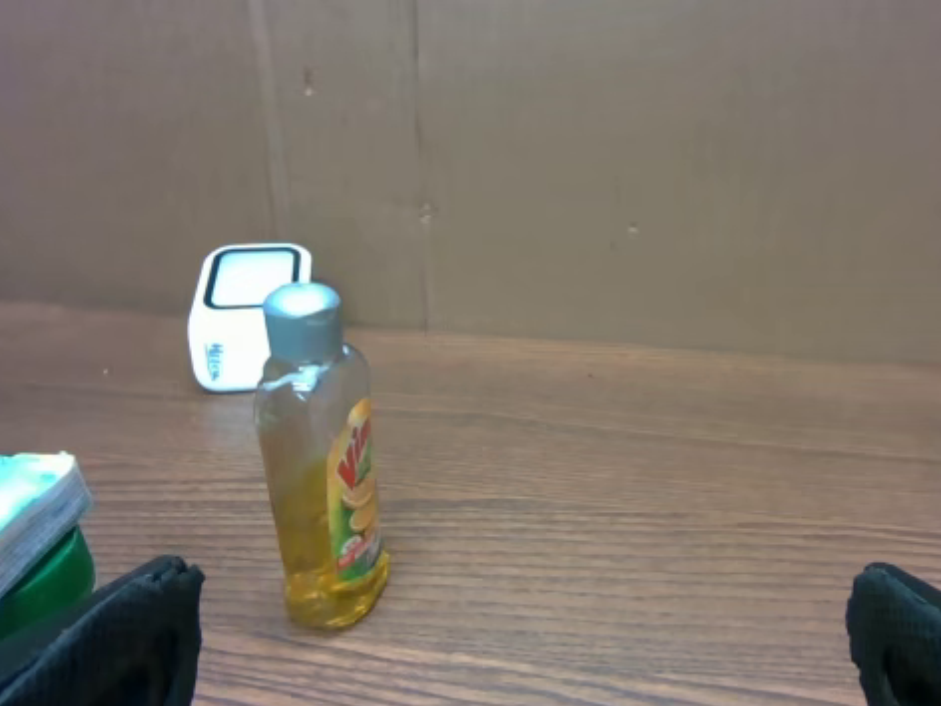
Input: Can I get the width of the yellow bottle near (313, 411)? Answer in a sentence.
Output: That'd be about 0.047 m.
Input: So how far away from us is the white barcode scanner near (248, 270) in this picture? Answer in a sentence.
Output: The camera is 0.547 m from the white barcode scanner near (248, 270).
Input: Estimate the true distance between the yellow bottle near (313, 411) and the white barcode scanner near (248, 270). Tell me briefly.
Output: Best guess: 0.328 m.
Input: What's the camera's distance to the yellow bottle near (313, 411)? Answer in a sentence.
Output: That's 0.273 m.
